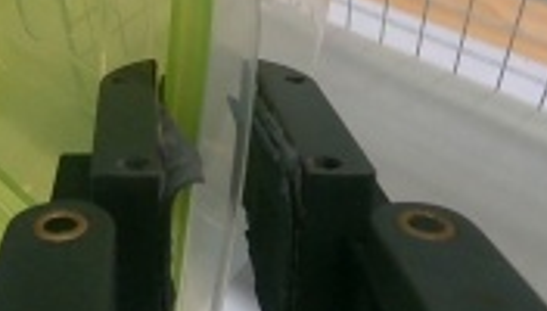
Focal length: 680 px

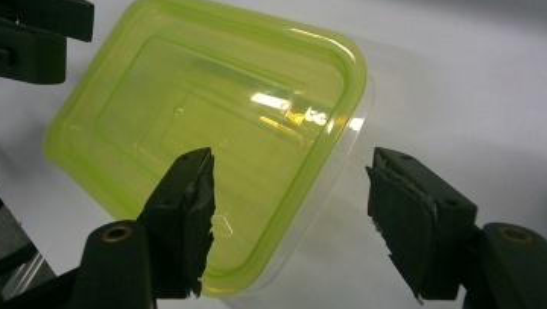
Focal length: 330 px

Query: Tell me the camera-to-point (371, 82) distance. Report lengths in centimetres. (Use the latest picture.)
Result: Around 17.1 cm
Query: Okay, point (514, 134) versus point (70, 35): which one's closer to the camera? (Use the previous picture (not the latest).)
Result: Point (70, 35)
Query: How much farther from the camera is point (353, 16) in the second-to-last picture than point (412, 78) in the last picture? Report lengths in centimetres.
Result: 31.3 cm
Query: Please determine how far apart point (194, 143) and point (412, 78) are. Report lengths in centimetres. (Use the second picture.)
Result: Around 12.4 cm
